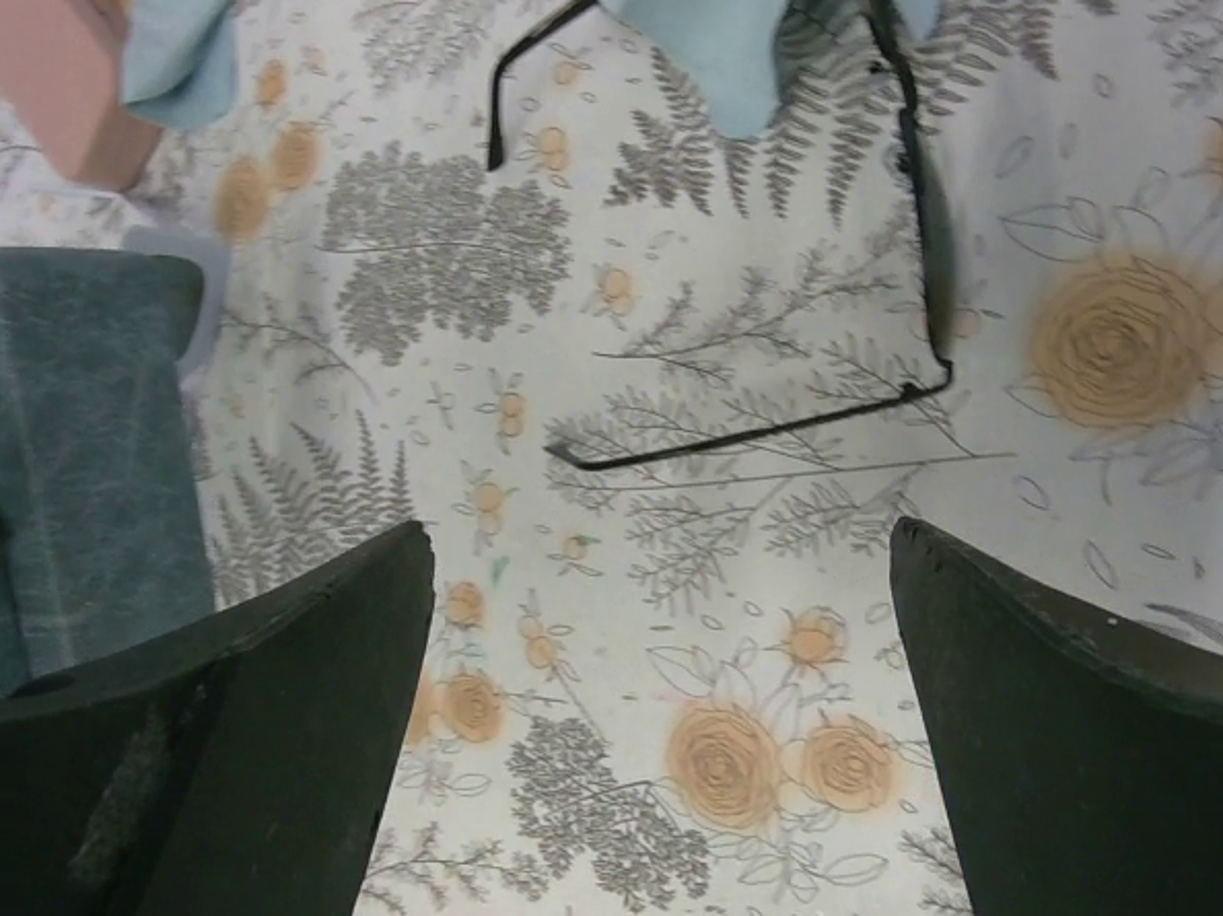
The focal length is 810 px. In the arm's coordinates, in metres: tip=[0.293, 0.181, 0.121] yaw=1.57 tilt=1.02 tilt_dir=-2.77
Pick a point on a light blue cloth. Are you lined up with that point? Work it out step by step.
Light blue cloth: pixel (180, 52)
Spot straight below the gripper: (842, 518)
Offset right in the image ≈ -0.302 m
Offset up in the image ≈ 0.213 m
Image right, in the arm's axes = (cos(yaw), sin(yaw)) = (cos(1.57), sin(1.57)) = (0.001, 1.000)
Image up, in the arm's axes = (-sin(yaw), cos(yaw)) = (-1.000, 0.001)
Move = offset right * image right + offset up * image up = -0.302 * (0.001, 1.000) + 0.213 * (-1.000, 0.001) = (-0.213, -0.302) m
New position = tip + move = (0.293, 0.181) + (-0.213, -0.302) = (0.080, -0.121) m
Distance to move = sqrt((-0.213)^2 + (-0.302)^2) = 0.370 m
Lined up (within 0.02 m)? 0.370 >= 0.02, so no
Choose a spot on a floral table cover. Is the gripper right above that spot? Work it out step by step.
Floral table cover: pixel (666, 729)
Spot straight below the gripper: (842, 518)
Offset right in the image ≈ -0.063 m
Offset up in the image ≈ -0.072 m
Image right, in the arm's axes = (cos(yaw), sin(yaw)) = (cos(1.57), sin(1.57)) = (0.001, 1.000)
Image up, in the arm's axes = (-sin(yaw), cos(yaw)) = (-1.000, 0.001)
Move = offset right * image right + offset up * image up = -0.063 * (0.001, 1.000) + (-0.072) * (-1.000, 0.001) = (0.072, -0.063) m
New position = tip + move = (0.293, 0.181) + (0.072, -0.063) = (0.365, 0.118) m
Distance to move = sqrt(0.072^2 + (-0.063)^2) = 0.096 m
Lined up (within 0.02 m)? 0.096 >= 0.02, so no
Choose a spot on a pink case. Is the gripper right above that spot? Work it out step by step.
Pink case: pixel (62, 31)
Spot straight below the gripper: (842, 518)
Offset right in the image ≈ -0.366 m
Offset up in the image ≈ 0.231 m
Image right, in the arm's axes = (cos(yaw), sin(yaw)) = (cos(1.57), sin(1.57)) = (0.001, 1.000)
Image up, in the arm's axes = (-sin(yaw), cos(yaw)) = (-1.000, 0.001)
Move = offset right * image right + offset up * image up = -0.366 * (0.001, 1.000) + 0.231 * (-1.000, 0.001) = (-0.231, -0.366) m
New position = tip + move = (0.293, 0.181) + (-0.231, -0.366) = (0.062, -0.185) m
Distance to move = sqrt((-0.231)^2 + (-0.366)^2) = 0.433 m
Lined up (within 0.02 m)? 0.433 >= 0.02, so no
